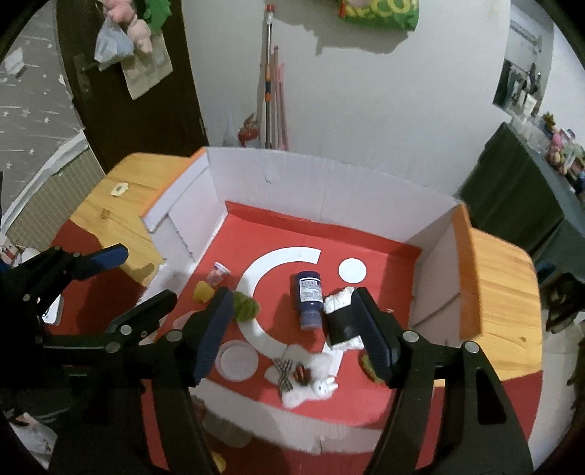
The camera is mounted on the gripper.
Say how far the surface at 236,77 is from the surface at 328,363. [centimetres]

Around 133.1cm.

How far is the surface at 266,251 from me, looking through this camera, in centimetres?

Around 26.4cm.

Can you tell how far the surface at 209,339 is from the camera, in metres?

About 0.078m.

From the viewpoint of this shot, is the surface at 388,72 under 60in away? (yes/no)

Yes.

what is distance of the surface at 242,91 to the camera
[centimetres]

It's roughly 107.7cm from the lens.

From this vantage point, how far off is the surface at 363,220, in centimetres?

Maybe 25.1cm.

